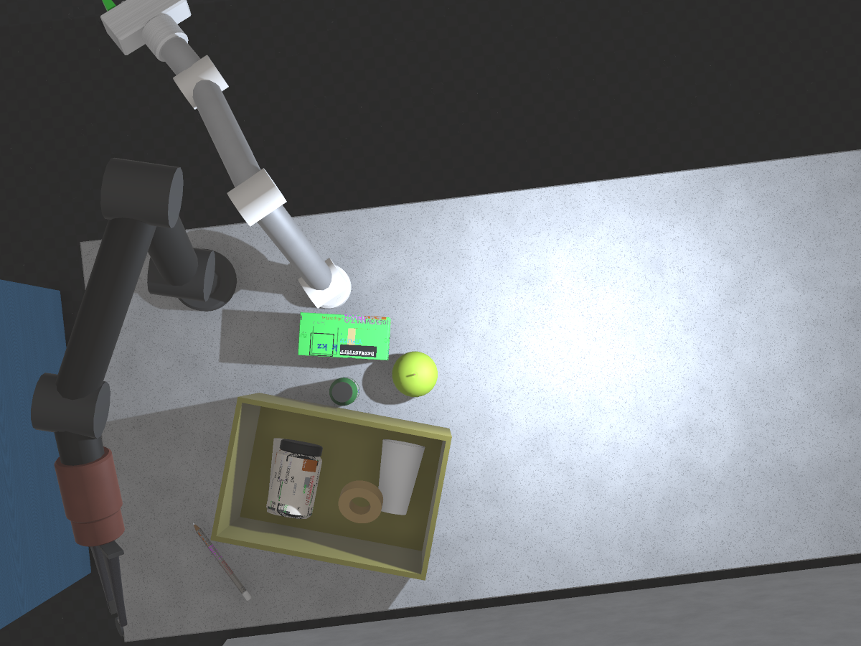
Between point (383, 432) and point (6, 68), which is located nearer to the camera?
point (383, 432)

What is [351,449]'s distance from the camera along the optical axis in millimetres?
1979

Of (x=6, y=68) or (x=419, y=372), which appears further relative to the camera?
(x=6, y=68)

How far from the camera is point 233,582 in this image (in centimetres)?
197.0

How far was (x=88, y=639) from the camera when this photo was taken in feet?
9.497

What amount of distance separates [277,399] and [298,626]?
3.815 feet

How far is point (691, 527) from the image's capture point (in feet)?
6.491

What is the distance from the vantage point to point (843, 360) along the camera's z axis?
78.19 inches

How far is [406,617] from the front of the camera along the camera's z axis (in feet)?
9.499

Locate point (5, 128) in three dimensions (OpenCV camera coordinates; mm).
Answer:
(-971, -443, 2928)

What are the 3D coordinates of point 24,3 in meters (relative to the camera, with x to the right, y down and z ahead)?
(-0.931, -0.731, 2.937)

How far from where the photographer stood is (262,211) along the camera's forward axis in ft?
5.315

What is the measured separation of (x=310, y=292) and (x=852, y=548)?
0.921 m

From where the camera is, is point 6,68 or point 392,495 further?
point 6,68

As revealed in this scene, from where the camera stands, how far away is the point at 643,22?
2936mm

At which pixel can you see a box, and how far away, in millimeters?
(344, 336), 1909 millimeters

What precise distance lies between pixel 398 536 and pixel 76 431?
0.580 meters

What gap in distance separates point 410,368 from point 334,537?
0.927 feet
